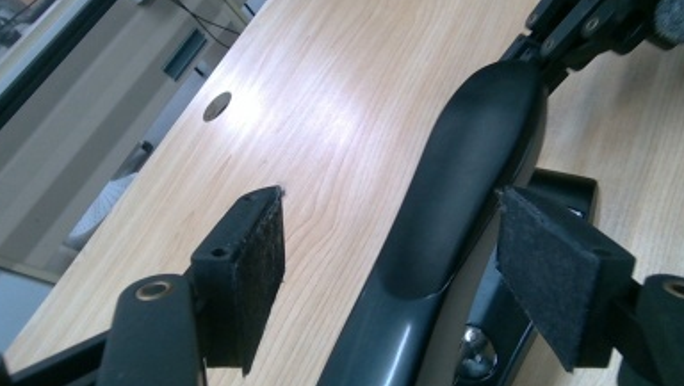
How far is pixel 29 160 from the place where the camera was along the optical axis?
1.211 m

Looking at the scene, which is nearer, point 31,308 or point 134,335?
point 134,335

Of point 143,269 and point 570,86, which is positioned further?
point 143,269

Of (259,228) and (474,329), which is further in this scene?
(474,329)

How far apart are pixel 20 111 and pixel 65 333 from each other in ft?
3.595

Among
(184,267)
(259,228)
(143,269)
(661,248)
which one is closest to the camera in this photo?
(259,228)

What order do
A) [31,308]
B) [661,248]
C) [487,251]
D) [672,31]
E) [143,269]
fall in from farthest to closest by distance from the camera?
[31,308], [143,269], [661,248], [672,31], [487,251]

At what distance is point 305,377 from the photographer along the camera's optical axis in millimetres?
234

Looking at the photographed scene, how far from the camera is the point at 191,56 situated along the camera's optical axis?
149.2 cm

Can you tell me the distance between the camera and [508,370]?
0.167 metres

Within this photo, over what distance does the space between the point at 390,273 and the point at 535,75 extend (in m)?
0.078

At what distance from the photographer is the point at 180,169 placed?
0.465 metres

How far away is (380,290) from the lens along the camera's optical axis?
0.403 ft

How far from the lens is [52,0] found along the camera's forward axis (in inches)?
52.12

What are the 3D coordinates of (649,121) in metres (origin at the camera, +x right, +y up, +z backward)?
(0.162, 0.038, -0.198)

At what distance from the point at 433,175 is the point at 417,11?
297 mm

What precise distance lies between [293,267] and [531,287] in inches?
8.65

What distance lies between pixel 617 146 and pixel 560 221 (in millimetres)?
164

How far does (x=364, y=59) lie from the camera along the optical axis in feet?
1.233

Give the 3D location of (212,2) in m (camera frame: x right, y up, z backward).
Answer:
(-0.492, 0.728, -1.478)

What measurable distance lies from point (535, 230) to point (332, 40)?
15.66 inches

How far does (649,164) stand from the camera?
0.188 meters

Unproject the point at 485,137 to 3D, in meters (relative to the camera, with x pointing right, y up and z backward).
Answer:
(0.042, 0.016, -0.113)
